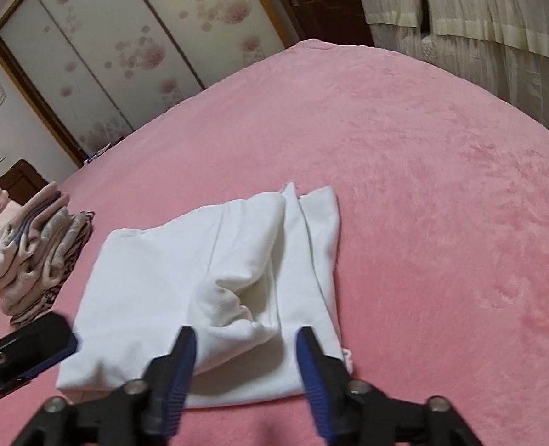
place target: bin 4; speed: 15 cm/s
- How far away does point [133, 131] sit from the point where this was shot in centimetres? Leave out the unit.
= 213.2
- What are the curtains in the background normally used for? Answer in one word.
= Covering
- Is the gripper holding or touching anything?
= The gripper does not appear to be holding anything.
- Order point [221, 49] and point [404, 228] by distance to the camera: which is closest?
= point [404, 228]
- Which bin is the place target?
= Bin 4
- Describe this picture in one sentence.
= A white piece of fabric lies partly folded on a pink surface in front of a gripper, with a stack of folded fabrics at the left and patterned panels and curtains behind.
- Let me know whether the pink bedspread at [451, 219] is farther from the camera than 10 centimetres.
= yes
